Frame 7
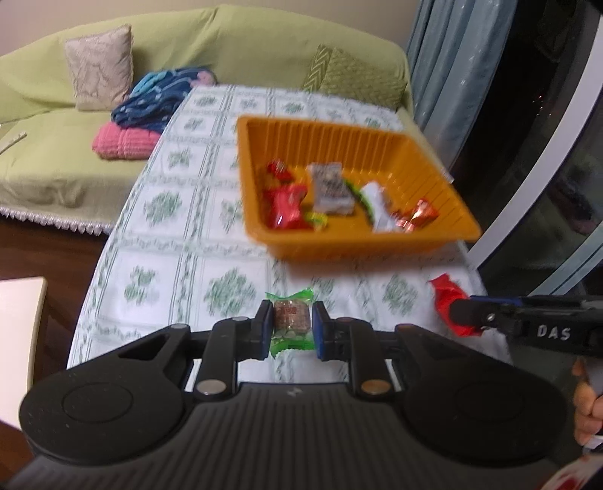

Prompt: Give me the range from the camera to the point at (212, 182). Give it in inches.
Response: about 13.4 in

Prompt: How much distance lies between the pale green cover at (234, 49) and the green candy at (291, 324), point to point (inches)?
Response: about 49.2 in

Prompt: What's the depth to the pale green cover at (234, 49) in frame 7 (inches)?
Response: about 39.5 in

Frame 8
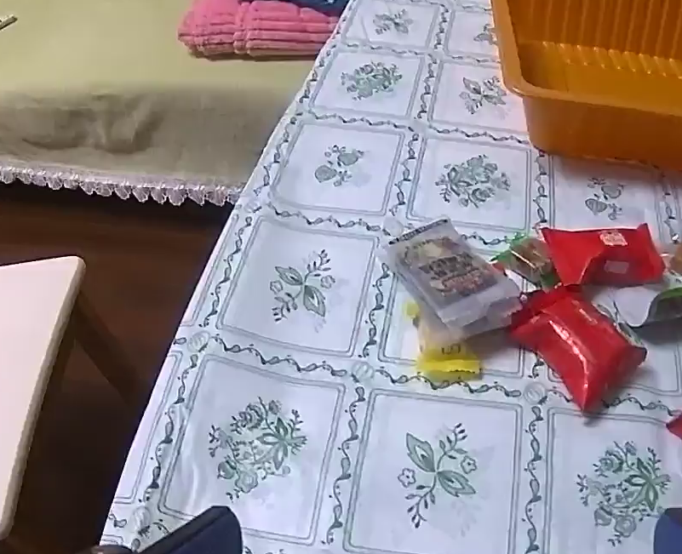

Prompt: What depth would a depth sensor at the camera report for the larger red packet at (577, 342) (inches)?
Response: about 11.4 in

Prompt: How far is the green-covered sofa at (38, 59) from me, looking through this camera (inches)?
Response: about 52.0 in

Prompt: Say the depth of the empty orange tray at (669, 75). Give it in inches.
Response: about 19.2 in

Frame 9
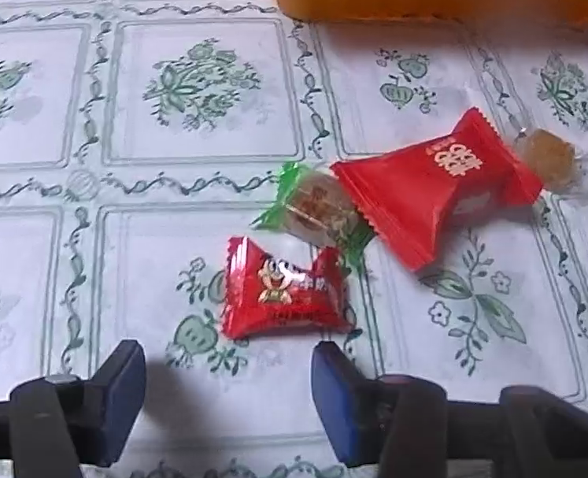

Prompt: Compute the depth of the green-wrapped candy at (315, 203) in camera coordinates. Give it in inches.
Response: about 7.5 in

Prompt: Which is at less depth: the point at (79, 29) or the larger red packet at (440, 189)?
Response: the larger red packet at (440, 189)

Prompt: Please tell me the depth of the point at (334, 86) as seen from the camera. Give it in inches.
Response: about 9.3 in

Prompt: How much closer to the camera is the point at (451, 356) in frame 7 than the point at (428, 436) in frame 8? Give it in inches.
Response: 8.7 in

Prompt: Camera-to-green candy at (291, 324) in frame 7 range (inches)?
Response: about 5.6 in

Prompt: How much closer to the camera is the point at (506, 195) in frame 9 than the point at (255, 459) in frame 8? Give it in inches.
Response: 3.7 in

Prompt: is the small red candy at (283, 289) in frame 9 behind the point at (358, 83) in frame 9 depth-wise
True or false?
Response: false

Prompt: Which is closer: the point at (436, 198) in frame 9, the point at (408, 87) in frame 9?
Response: the point at (436, 198) in frame 9

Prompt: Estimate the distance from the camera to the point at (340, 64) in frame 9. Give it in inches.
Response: about 9.6 in

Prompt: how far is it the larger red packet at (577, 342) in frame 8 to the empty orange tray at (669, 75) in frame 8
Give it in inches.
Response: about 13.3 in

